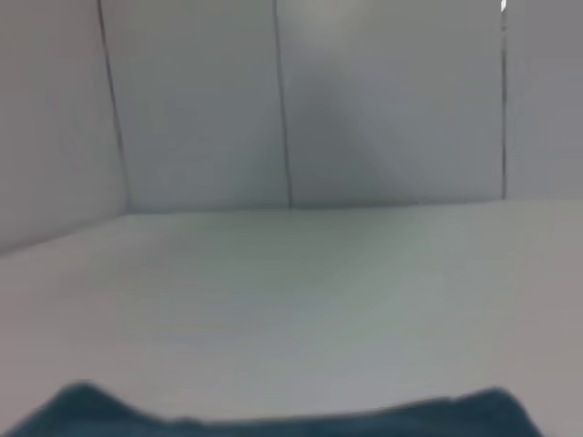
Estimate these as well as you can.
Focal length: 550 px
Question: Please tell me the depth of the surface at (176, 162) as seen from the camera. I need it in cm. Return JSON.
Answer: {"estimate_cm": 118.5}

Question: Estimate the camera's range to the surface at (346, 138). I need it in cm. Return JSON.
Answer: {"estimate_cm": 104.2}

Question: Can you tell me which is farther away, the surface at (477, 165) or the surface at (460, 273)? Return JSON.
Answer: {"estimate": "surface at (477, 165)"}

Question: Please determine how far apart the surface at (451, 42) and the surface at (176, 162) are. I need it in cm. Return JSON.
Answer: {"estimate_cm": 60.0}

